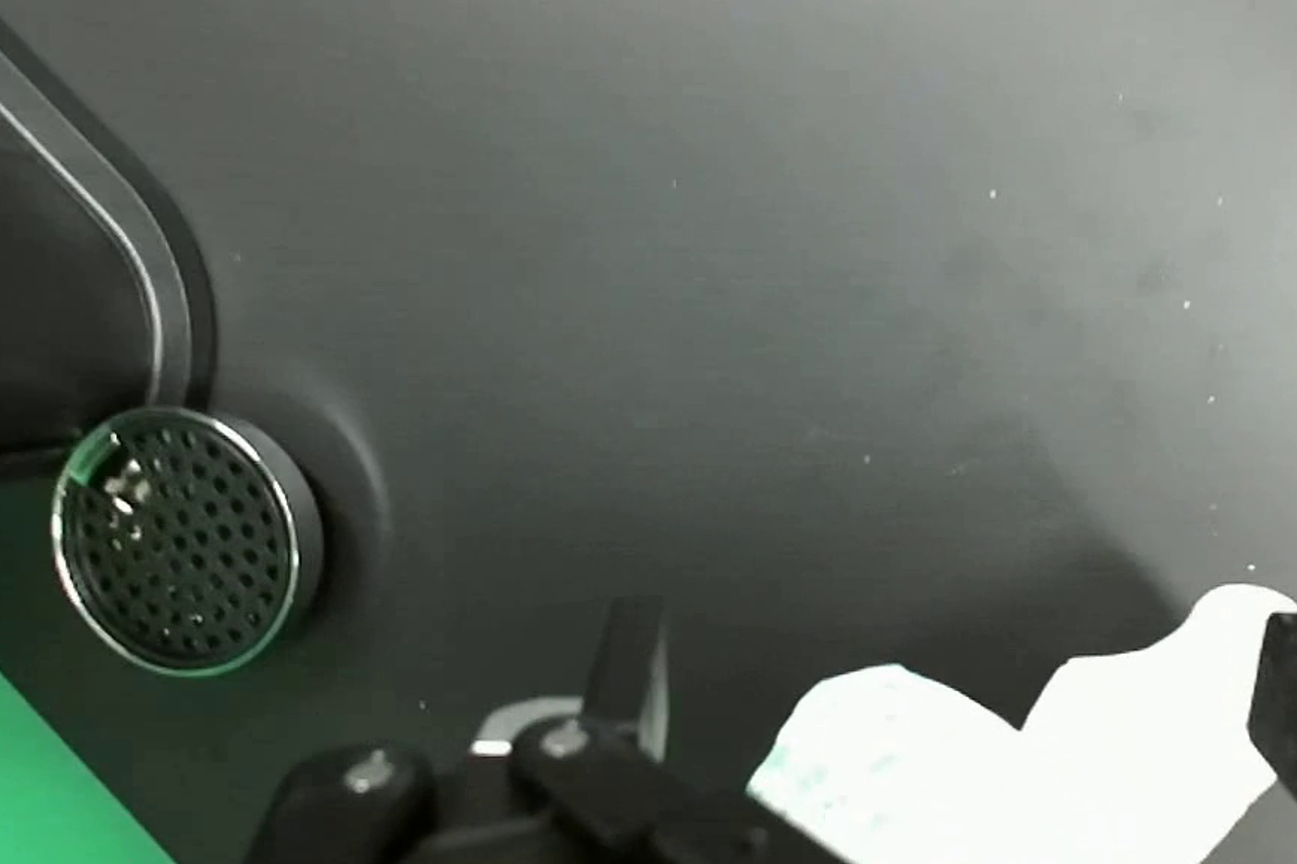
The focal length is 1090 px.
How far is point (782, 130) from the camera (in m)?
0.331
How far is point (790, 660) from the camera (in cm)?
36.0
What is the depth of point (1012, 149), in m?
0.320
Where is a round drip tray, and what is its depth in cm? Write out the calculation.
Location: (190, 539)
Endpoints: (87, 435), (279, 634)
Size in pixels = √((279 − 87)² + (634 − 435)²) = 277 px
Actual size ≈ 8.9 cm
Distance = focal length × actual size ÷ size in pixels = 1090 × 8.9 ÷ 277 = 35.0 cm
